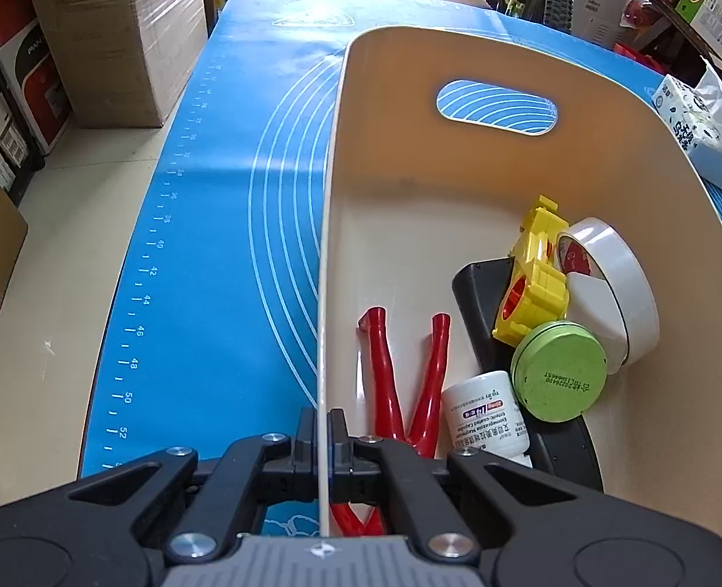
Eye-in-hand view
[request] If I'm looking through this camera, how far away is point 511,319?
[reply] Looks like 214 millimeters.
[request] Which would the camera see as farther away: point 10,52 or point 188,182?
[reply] Point 10,52 sits farther back.
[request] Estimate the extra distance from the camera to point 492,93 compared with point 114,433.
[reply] 183 millimeters farther.
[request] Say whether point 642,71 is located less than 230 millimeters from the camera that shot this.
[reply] No.
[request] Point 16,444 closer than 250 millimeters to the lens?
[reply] No.
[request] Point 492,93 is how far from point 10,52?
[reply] Straight line: 923 millimeters.
